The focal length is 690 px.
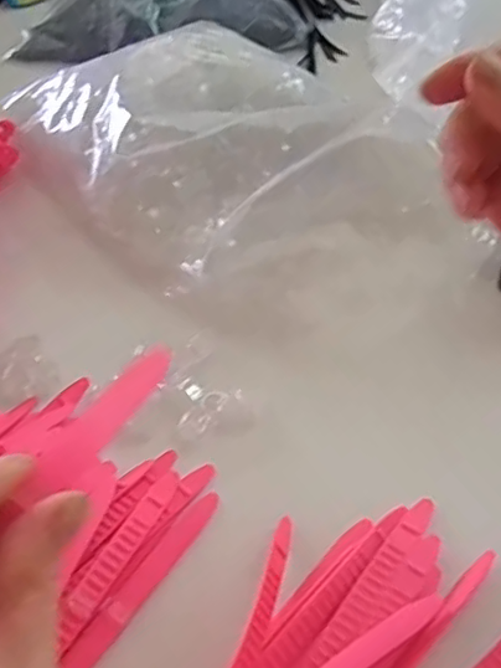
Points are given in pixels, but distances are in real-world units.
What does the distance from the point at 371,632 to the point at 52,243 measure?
0.407 meters

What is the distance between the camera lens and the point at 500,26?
575 mm

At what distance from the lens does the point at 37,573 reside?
7.07 inches

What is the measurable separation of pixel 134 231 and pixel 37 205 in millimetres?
148

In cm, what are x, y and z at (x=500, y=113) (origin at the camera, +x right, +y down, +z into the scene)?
(9.5, -8.4, 26.4)

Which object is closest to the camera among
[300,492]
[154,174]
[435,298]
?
[300,492]

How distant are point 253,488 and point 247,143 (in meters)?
0.282

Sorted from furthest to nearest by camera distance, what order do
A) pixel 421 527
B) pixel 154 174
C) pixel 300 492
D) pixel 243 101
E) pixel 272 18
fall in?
pixel 272 18
pixel 243 101
pixel 154 174
pixel 300 492
pixel 421 527

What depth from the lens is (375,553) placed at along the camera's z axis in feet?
1.056

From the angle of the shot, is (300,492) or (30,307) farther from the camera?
(30,307)

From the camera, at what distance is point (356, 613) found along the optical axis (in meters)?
0.302

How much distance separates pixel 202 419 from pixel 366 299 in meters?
0.135

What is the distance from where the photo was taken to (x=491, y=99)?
264mm

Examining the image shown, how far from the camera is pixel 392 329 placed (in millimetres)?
446

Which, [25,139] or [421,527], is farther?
[25,139]

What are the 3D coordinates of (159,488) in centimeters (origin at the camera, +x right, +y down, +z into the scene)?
(-4.7, 7.9, 35.4)

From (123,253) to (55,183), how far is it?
4.47 inches

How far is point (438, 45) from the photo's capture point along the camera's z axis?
0.530 m

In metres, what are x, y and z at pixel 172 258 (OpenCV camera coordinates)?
(-0.053, -0.051, 0.467)

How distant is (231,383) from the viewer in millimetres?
419

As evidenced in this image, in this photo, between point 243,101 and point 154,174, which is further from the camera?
point 243,101

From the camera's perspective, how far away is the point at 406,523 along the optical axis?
13.16 inches

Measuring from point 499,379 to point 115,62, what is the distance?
0.402 metres
